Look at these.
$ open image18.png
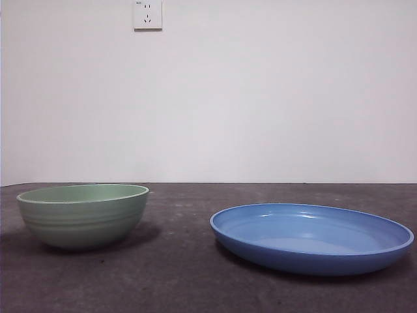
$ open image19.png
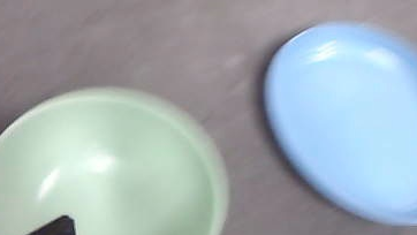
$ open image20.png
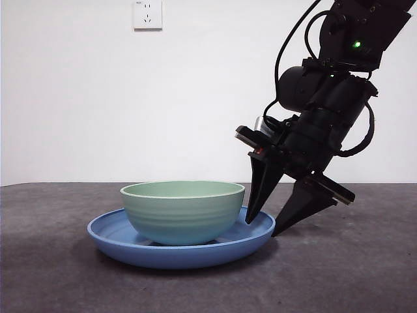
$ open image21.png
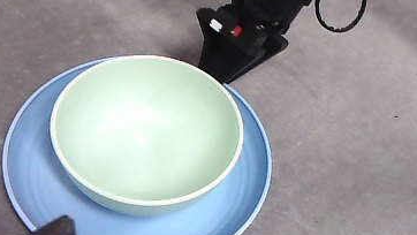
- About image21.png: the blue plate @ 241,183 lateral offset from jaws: 2.6 cm left
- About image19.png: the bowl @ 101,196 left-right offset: 11.5 cm left
